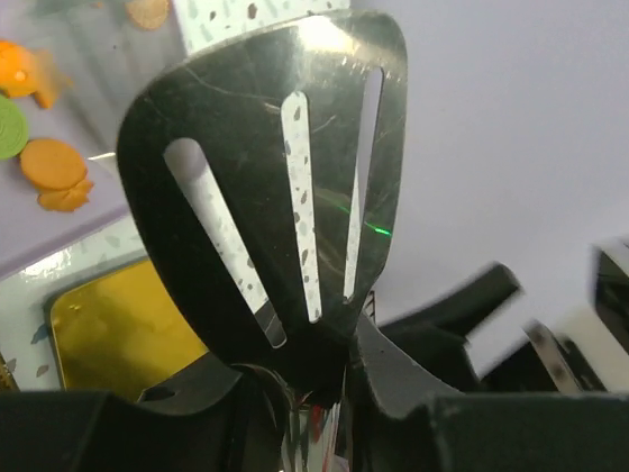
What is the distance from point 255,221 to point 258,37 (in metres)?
0.032

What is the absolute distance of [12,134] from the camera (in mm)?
310

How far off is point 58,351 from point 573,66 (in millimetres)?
701

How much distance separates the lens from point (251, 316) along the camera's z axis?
0.091 meters

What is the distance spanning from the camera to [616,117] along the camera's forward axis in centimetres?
58.4

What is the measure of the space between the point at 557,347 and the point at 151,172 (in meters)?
0.207

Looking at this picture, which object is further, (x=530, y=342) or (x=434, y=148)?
(x=434, y=148)

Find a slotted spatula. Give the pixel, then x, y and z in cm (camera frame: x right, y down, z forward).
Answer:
(276, 180), at (-0.7, -1.0, 8.0)

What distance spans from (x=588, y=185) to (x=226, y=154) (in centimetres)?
70.1

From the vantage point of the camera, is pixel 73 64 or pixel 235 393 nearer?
pixel 235 393

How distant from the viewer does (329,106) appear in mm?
80

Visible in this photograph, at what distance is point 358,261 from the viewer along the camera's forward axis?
106mm

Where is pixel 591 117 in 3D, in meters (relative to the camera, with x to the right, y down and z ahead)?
(0.398, -0.170, 0.600)

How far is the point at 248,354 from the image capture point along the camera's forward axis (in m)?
0.092

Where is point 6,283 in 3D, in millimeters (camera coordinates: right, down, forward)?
(-222, 34, 326)

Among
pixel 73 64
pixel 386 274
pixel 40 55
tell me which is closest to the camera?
pixel 40 55

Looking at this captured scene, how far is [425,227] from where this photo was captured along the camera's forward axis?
2.589 feet

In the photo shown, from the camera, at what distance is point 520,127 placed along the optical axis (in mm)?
653
